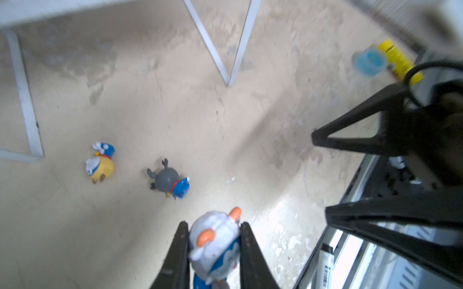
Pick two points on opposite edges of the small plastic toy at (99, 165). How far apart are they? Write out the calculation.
Real size ~ 4.5 cm
Edges: (99, 180), (100, 142)
Size in the image = sqrt((100 - 99)**2 + (180 - 142)**2) = 38 px
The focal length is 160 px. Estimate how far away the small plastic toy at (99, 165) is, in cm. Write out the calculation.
Depth = focal length * real size / size in the image = 160 * 4.5 / 38 = 18.9 cm
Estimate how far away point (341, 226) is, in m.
0.108
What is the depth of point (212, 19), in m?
0.313
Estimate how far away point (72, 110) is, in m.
0.234
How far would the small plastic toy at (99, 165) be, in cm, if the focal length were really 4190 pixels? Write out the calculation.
Depth = focal length * real size / size in the image = 4190 * 4.5 / 38 = 496.2 cm
